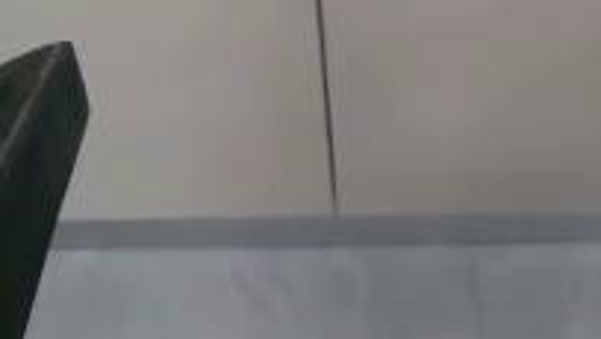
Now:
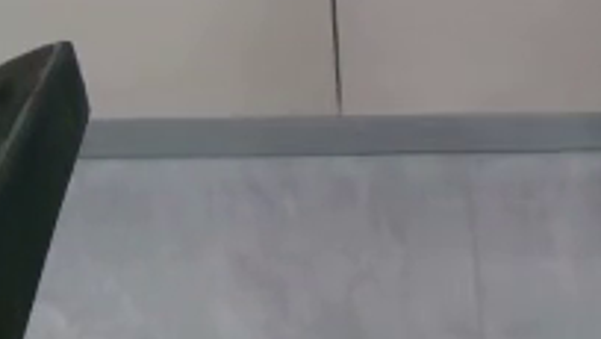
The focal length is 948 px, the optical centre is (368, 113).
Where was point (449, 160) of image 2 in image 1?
[455, 252]
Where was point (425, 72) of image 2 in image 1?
[430, 172]
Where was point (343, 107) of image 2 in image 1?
[339, 206]
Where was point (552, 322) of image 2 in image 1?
out of view
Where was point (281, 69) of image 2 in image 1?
[269, 170]
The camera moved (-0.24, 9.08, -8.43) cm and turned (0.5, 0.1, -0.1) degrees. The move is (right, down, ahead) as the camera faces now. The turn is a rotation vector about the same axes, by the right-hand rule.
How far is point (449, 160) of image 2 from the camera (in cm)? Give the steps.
Match in image 1: (455, 252)
Lens distortion: small
Corrected for the turn = (455, 252) rotated by (-0.5, -0.1, 0.1) degrees = (453, 261)
Disparity in y = 261 - 160 = 101 px
Pixels from centre = 261 - 113 = 148 px
Depth = (focal length * move down - pixels from centre * move ahead) / disparity = (948 * 9.08 - 148 * (-8.43)) / 101 = (8607.84 - (-1247.64)) / 101 = 9855.48 / 101 = 97.6 cm
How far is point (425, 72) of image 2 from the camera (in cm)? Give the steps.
Match in image 1: (430, 172)
Lens distortion: small
Corrected for the turn = (430, 172) rotated by (-0.5, -0.1, 0.1) degrees = (428, 180)
Disparity in y = 180 - 72 = 108 px
Pixels from centre = 180 - 113 = 67 px
Depth = (focal length * move down - pixels from centre * move ahead) / disparity = (948 * 9.08 - 67 * (-8.43)) / 108 = (8607.84 - (-564.81)) / 108 = 9172.65 / 108 = 84.9 cm
